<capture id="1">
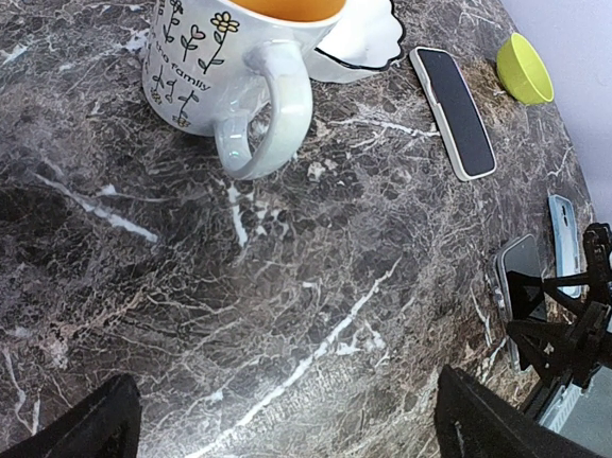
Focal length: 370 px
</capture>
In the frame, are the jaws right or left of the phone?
left
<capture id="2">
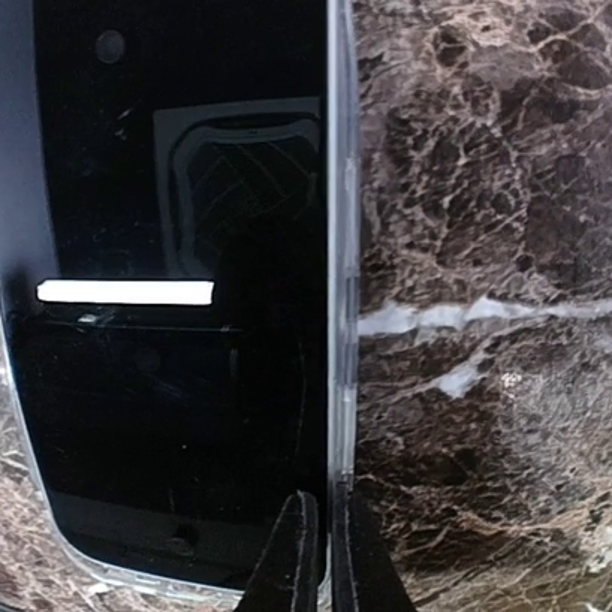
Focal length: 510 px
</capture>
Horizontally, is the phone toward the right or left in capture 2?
left
